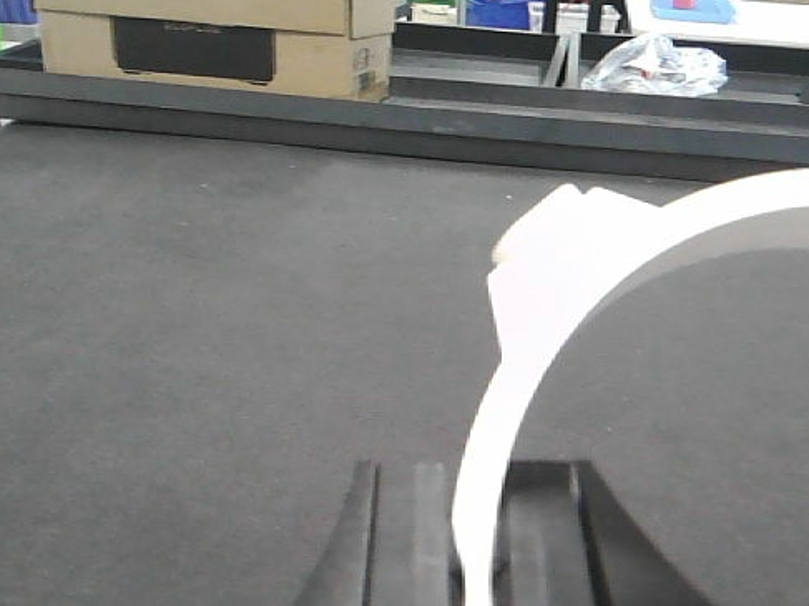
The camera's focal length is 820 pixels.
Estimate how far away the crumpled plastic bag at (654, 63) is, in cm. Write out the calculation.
Real size ~ 27.5 cm
Edge pixels: (600, 60), (726, 69)
Size in pixels = sqrt((726 - 600)**2 + (69 - 60)**2) = 126 px
Distance = focal length * real size / size in pixels = 820 * 27.5 / 126 = 179.0 cm
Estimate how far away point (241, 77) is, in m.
1.200
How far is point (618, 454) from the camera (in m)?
0.648
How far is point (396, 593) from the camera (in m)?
0.085
